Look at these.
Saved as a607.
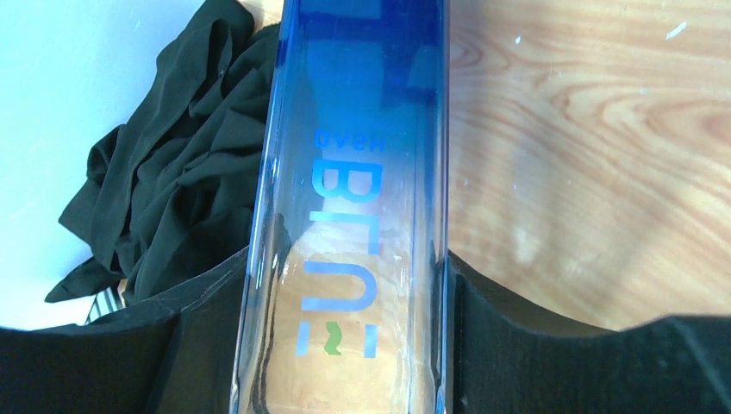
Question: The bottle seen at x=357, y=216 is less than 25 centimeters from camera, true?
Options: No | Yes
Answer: Yes

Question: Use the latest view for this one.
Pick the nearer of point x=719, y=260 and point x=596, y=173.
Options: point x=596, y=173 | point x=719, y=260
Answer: point x=719, y=260

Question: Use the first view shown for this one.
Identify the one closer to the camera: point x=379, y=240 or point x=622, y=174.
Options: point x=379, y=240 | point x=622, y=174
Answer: point x=379, y=240

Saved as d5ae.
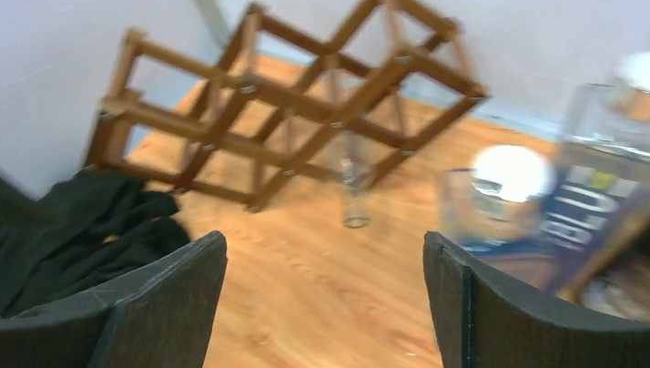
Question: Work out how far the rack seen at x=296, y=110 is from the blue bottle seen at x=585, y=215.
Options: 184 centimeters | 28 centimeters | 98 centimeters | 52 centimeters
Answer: 28 centimeters

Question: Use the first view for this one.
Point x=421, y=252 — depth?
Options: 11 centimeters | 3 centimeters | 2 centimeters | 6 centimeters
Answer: 11 centimeters

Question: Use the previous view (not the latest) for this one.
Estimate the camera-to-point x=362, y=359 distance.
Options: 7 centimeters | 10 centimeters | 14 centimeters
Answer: 10 centimeters

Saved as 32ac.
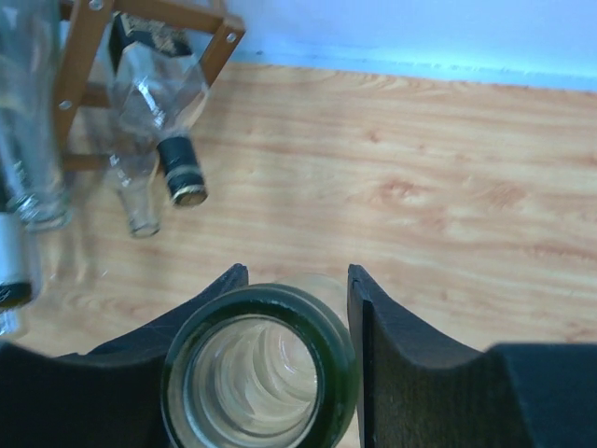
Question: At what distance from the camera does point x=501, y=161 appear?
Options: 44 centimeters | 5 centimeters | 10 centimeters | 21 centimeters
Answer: 44 centimeters

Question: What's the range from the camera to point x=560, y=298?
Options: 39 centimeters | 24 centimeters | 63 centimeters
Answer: 39 centimeters

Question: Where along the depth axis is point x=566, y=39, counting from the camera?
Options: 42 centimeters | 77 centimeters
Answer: 42 centimeters

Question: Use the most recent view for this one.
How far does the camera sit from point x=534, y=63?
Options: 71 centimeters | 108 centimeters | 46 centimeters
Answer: 46 centimeters

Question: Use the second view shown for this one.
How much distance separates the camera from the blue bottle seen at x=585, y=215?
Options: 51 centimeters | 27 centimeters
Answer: 27 centimeters

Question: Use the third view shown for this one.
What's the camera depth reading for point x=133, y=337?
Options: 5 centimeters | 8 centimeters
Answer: 8 centimeters

